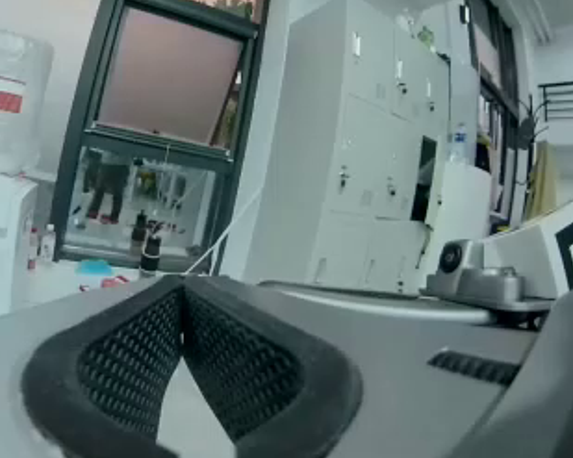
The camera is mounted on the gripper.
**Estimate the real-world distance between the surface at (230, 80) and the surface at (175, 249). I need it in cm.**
112.0 cm or so.

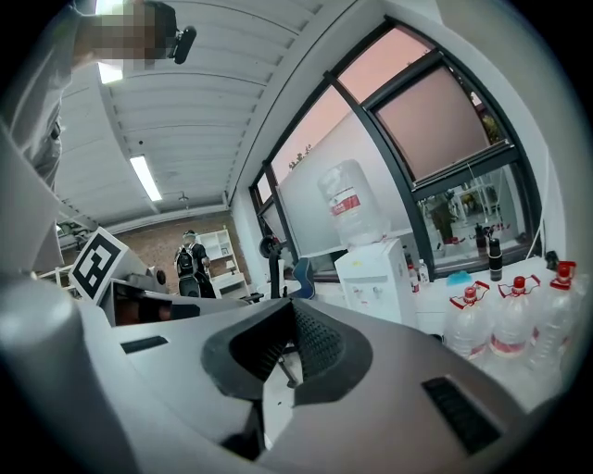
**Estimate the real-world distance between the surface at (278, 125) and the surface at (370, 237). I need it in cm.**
197.0 cm or so.

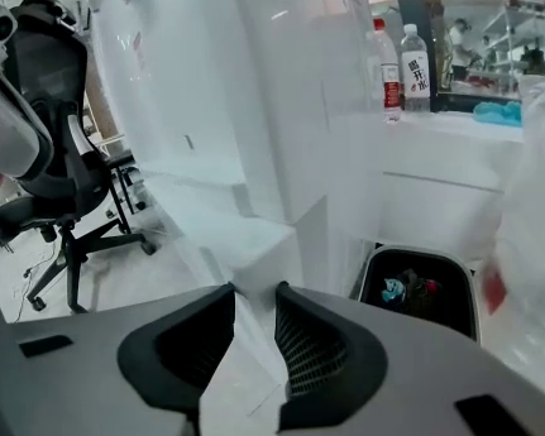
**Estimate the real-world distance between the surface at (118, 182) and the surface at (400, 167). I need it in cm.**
155.9 cm or so.

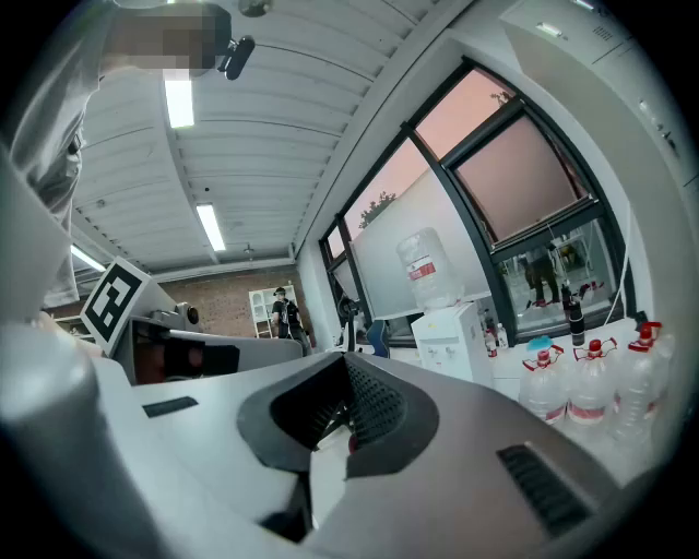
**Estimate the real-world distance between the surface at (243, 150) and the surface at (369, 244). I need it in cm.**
194.5 cm or so.

